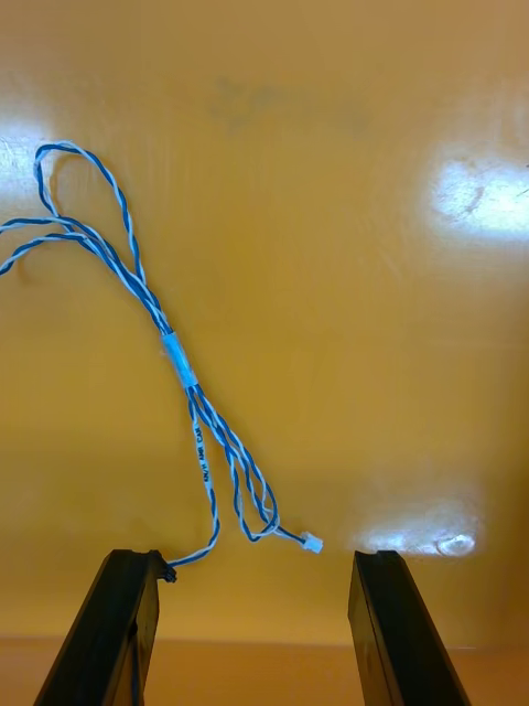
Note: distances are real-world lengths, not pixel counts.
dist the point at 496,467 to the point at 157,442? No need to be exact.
127 millimeters

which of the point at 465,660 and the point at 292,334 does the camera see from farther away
The point at 465,660

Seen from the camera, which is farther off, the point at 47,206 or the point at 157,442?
The point at 157,442

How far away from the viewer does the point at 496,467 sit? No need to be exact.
163 millimeters

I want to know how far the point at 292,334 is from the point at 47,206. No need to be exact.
88 millimeters

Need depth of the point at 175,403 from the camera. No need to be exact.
153 millimeters

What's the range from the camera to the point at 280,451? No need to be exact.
159 millimeters

